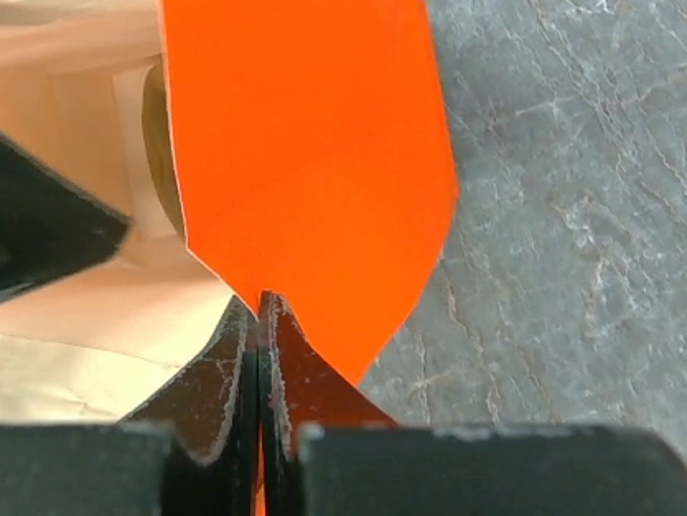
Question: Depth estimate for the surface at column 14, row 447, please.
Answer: Roughly 0.033 m.

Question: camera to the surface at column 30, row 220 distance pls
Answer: Its depth is about 0.150 m.

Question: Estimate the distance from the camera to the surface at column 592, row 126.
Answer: That's 0.385 m.

